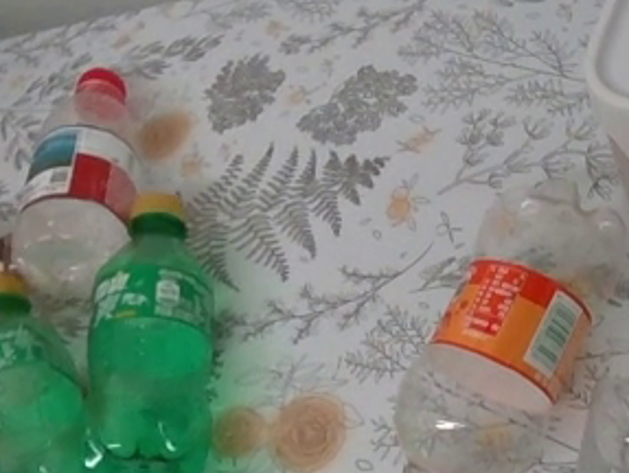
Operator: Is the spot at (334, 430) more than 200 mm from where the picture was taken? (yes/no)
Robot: yes
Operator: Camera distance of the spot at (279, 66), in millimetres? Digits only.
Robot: 570
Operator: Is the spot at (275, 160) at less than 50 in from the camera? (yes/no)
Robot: yes
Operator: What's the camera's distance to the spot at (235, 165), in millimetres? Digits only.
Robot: 538
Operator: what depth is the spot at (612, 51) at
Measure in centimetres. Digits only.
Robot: 34.5
